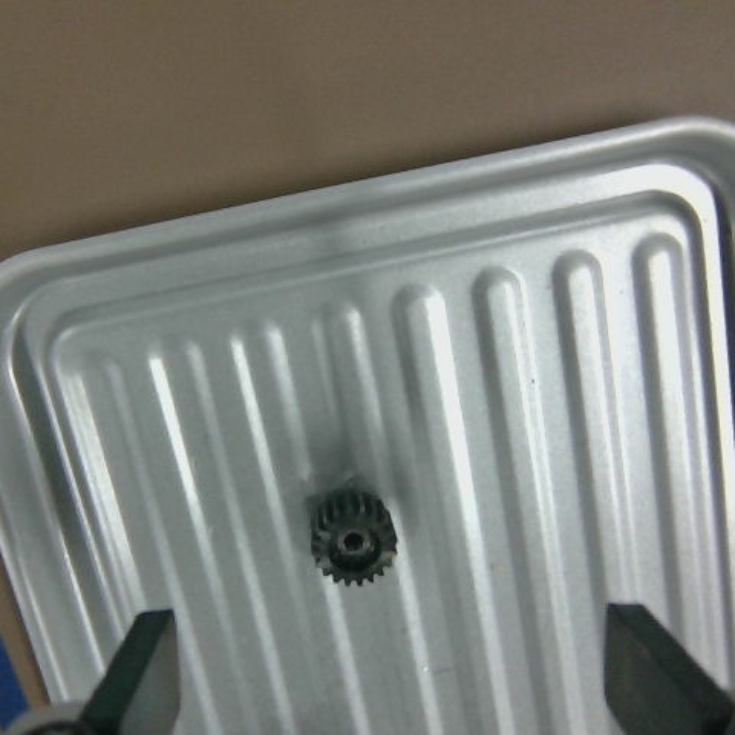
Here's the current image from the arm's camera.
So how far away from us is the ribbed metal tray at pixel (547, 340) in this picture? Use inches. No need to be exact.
7 in

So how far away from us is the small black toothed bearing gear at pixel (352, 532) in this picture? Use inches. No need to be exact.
7 in

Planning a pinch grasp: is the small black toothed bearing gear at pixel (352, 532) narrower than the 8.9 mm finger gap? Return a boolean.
False

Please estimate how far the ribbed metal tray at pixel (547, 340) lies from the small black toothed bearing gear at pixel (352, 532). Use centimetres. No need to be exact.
7 cm

